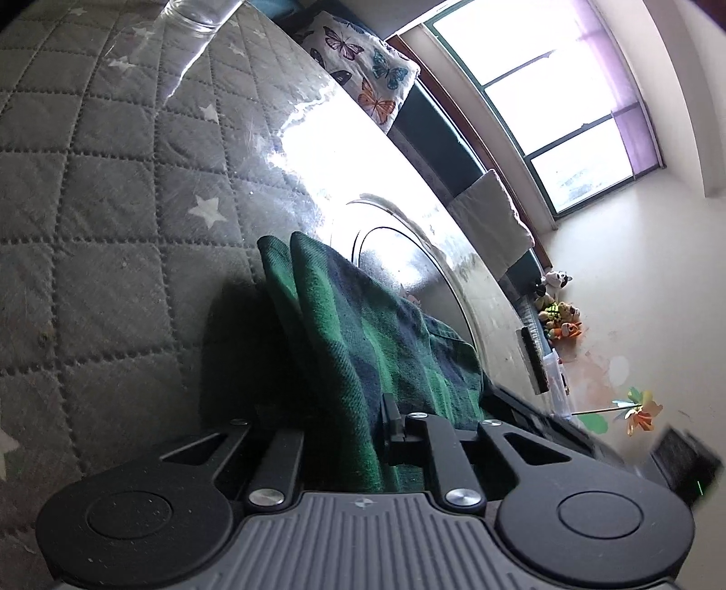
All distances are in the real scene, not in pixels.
Determine the distance from the point at (555, 281) to the point at (576, 211). Answer in a sentence.
=> I get 0.99 m.
Is the point at (594, 429) more in the foreground than the point at (574, 401)?
=> yes
How far apart are the point at (268, 194) and the point at (594, 429) in real space, point to point? Tell me briefly.
=> Close to 1.77 m.
For this image, determine the depth of the point at (614, 143). Tell me briefly.
=> About 2.03 m from the camera.
How far back from the lens is the point at (576, 211)? Tell me briefly.
=> About 2.56 m from the camera.
Need the camera-distance difference: the point at (555, 281) minus the point at (268, 194). Tell me briefly.
=> Looks like 1.96 m.
